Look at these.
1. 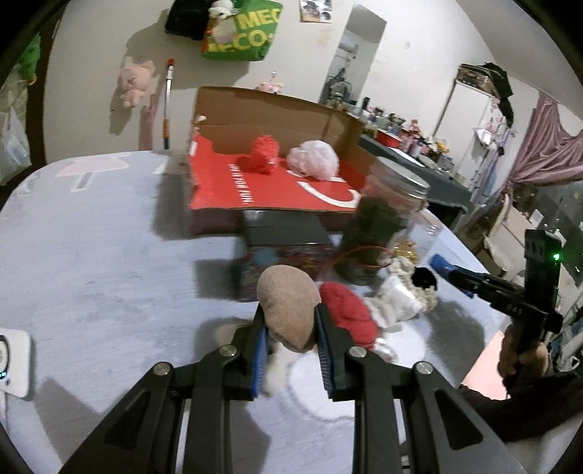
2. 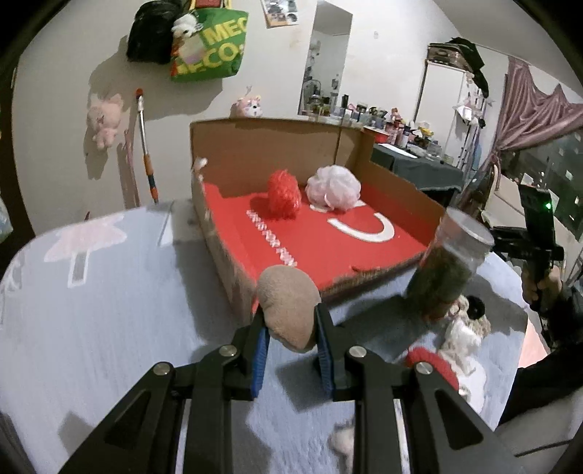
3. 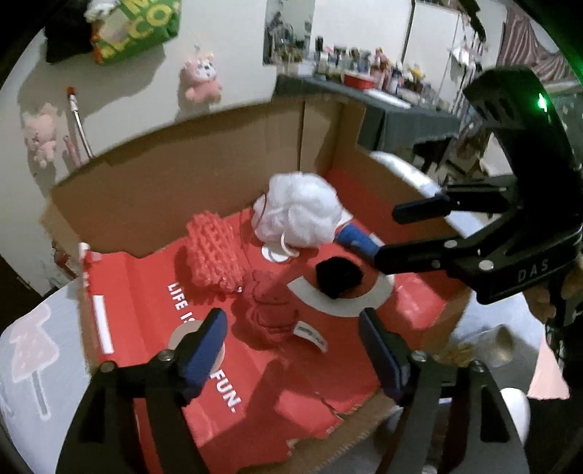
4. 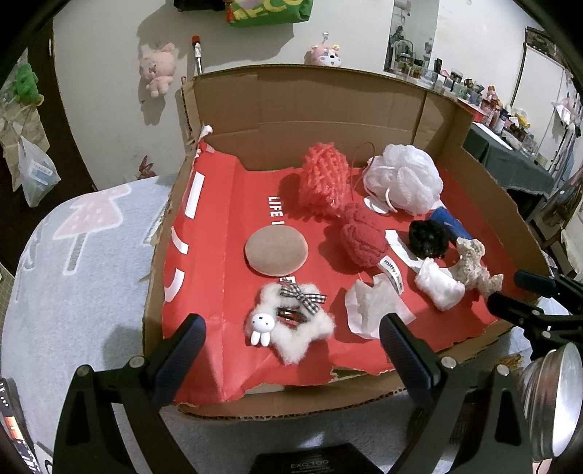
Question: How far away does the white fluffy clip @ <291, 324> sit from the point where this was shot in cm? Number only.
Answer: 15.2

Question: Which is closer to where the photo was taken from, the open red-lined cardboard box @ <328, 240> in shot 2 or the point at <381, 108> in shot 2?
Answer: open red-lined cardboard box @ <328, 240> in shot 2

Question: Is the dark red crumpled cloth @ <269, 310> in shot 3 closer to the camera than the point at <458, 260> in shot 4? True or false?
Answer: True.

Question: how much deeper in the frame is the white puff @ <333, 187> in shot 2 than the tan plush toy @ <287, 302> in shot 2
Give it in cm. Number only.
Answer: 25.4

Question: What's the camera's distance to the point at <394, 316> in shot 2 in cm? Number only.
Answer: 22.0

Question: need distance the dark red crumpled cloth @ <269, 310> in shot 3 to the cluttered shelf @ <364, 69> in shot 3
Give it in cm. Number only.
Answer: 139.7

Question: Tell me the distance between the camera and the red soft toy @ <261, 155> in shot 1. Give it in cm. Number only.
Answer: 33.9

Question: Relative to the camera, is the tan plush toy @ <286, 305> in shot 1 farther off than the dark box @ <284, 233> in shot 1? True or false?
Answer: False.

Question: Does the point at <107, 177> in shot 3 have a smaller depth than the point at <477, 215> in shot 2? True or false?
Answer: True.

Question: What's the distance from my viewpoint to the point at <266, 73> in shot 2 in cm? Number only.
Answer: 92.2

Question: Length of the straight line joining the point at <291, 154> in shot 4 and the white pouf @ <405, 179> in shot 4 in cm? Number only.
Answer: 14.0

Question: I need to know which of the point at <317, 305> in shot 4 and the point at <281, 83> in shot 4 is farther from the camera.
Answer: point at <281, 83> in shot 4

